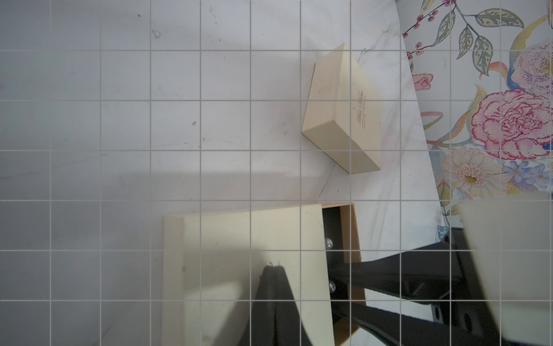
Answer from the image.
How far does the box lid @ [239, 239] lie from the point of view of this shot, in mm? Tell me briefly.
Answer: The camera is 87 mm from the box lid @ [239, 239].
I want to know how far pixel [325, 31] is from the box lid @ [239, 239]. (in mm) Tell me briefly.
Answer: It's about 268 mm.
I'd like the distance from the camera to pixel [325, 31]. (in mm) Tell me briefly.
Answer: Roughly 249 mm from the viewpoint.
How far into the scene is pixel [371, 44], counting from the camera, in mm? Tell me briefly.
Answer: Roughly 355 mm.
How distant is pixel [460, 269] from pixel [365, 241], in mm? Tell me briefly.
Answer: ~131 mm
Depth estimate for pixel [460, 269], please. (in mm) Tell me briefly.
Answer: The camera is 109 mm from pixel [460, 269].
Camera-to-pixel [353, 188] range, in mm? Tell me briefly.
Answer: Around 236 mm.
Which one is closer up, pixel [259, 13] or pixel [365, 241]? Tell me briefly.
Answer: Pixel [259, 13] is closer.
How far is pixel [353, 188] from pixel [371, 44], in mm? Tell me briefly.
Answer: It comes to 277 mm.
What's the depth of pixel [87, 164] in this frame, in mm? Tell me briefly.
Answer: Pixel [87, 164] sits about 87 mm away.
